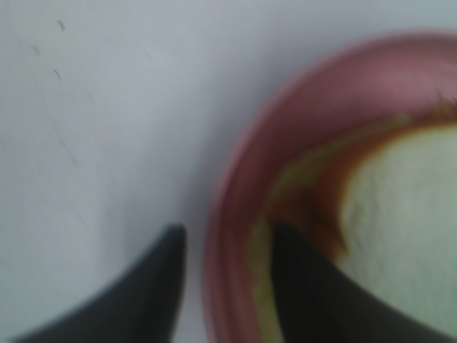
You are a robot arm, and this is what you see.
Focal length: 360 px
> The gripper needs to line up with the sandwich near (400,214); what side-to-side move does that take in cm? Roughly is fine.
Close to 6 centimetres right.
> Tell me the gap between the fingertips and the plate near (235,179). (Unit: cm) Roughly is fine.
About 4 centimetres from the plate near (235,179).
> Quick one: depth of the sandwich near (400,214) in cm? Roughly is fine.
It's about 14 centimetres away.
